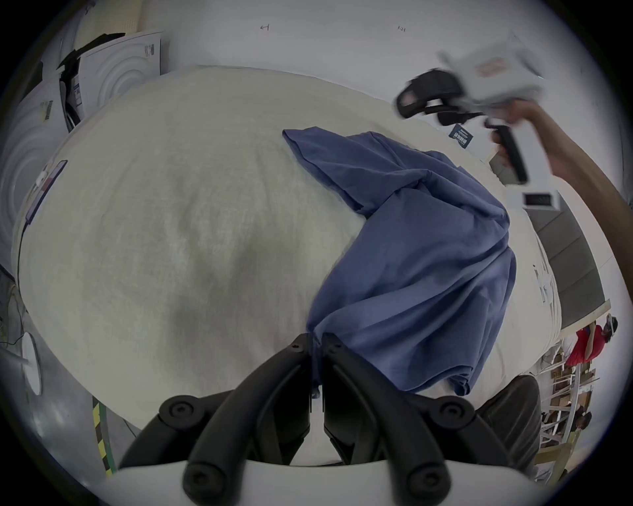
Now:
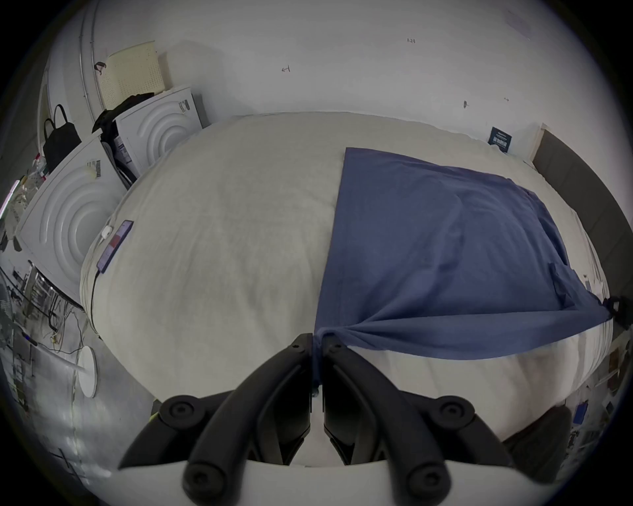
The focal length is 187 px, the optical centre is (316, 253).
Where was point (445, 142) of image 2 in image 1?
[410, 123]
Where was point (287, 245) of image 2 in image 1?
[236, 167]
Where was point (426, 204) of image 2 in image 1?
[395, 157]
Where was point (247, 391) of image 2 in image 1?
on the gripper
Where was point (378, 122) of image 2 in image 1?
[346, 91]
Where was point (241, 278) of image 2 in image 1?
[169, 201]
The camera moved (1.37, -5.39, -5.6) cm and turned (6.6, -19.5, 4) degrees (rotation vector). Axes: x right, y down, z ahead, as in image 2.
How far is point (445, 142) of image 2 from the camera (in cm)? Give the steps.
Same point in image 1: (410, 123)
Lens distortion: too large to triangulate
Depth by eye ≈ 50.1 cm
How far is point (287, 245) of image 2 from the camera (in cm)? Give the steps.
Same point in image 1: (236, 167)
Lens distortion: too large to triangulate
Depth by eye ≈ 25.4 cm
